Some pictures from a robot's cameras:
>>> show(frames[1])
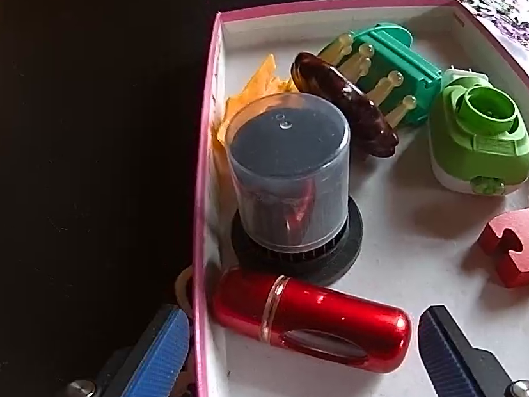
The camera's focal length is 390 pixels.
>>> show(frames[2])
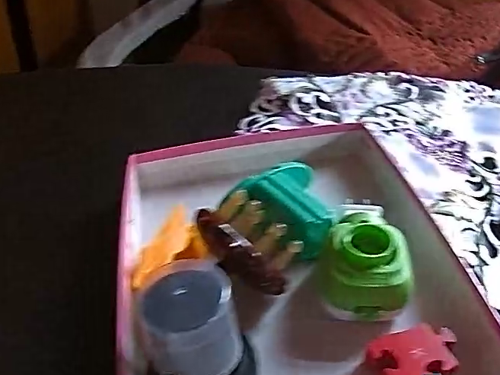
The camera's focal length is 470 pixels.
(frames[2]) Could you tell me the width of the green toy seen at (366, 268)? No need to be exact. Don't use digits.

Five centimetres.

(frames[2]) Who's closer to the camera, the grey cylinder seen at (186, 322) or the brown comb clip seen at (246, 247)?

The grey cylinder.

